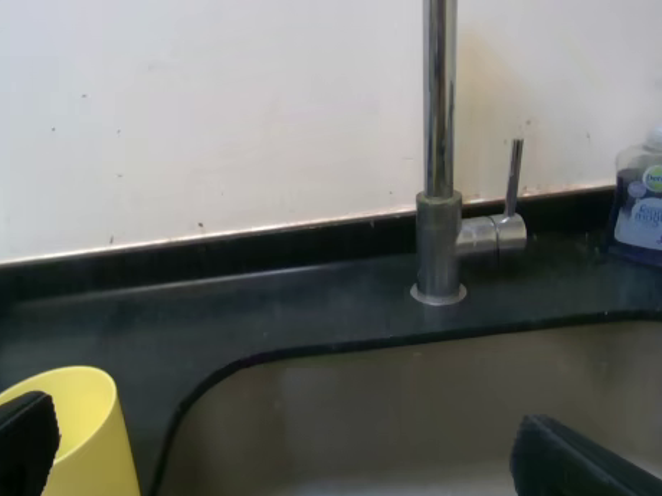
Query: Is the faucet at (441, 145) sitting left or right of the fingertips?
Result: I'm going with right.
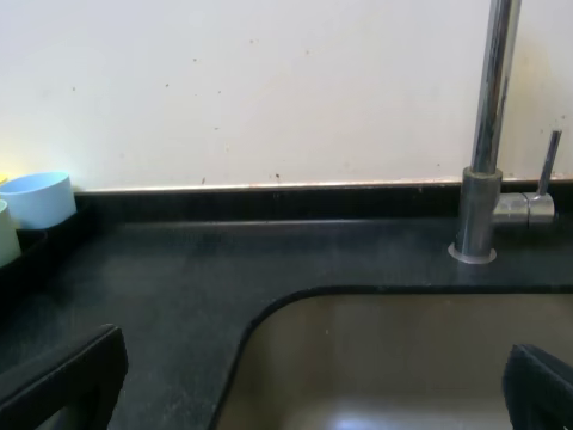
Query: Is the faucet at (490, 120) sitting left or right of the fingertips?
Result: I'm going with right.
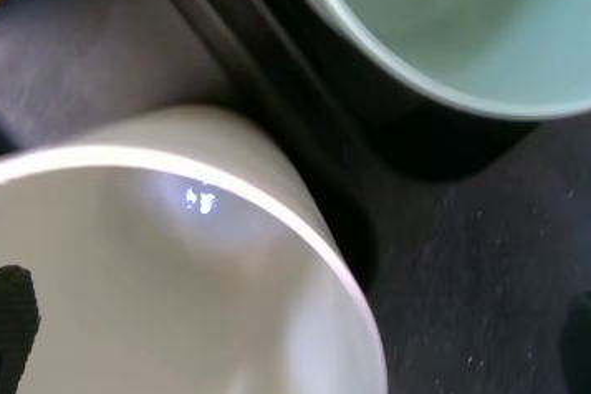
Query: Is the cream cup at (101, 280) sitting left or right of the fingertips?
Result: I'm going with left.
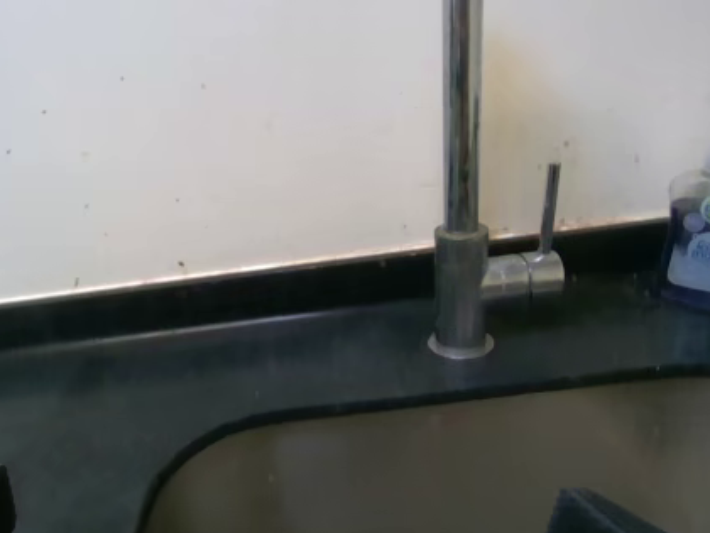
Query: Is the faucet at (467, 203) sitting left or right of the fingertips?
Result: I'm going with right.
